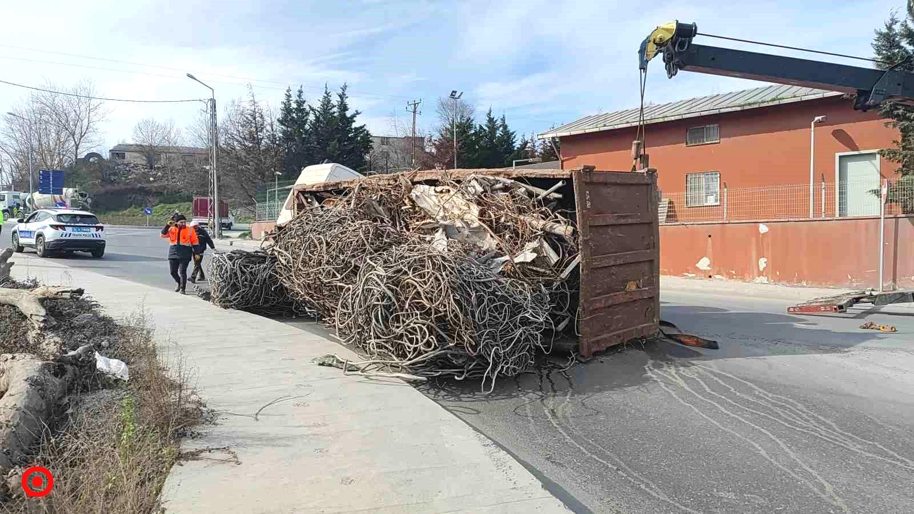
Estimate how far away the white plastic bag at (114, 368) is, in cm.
610.5
